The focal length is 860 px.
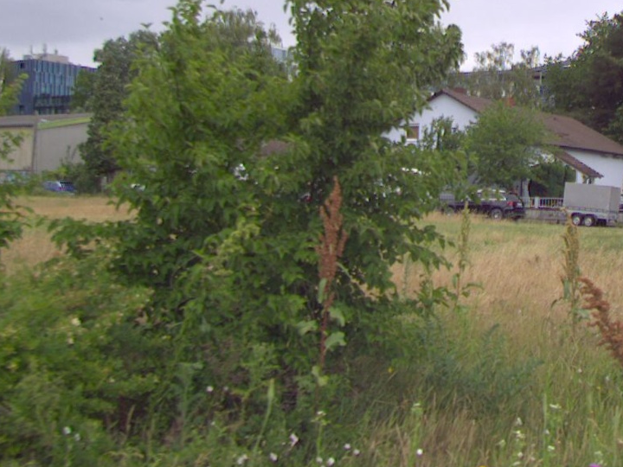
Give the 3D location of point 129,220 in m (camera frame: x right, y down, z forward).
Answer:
(-1.06, -0.08, 5.33)

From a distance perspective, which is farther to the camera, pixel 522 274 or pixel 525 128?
pixel 525 128

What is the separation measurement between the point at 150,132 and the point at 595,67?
2997 inches

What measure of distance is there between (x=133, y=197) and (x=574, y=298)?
415cm

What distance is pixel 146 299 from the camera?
4.29 metres

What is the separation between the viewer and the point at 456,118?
178ft

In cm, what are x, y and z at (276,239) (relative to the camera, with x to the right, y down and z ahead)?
(-17, 3, 453)

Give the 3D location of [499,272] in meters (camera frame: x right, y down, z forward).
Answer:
(2.30, 0.47, 10.31)

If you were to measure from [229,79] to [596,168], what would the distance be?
59.9m

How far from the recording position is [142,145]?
4685mm

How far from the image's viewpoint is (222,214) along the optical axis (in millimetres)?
5689

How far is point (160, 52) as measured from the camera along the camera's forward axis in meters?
4.46

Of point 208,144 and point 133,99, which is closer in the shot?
point 208,144

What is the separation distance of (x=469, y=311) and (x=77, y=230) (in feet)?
10.2

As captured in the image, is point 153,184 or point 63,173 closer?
point 153,184

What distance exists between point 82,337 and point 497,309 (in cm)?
316

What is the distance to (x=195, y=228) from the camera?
5.26m

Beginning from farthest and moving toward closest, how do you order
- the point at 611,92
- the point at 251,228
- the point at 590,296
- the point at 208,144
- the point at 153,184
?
the point at 611,92, the point at 590,296, the point at 153,184, the point at 208,144, the point at 251,228

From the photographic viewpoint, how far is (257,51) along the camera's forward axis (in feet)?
18.0

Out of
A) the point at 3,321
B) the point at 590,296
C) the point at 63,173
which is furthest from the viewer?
the point at 590,296

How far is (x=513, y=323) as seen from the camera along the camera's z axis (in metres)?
6.51

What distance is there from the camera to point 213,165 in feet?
15.1

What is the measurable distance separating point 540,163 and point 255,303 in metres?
47.5
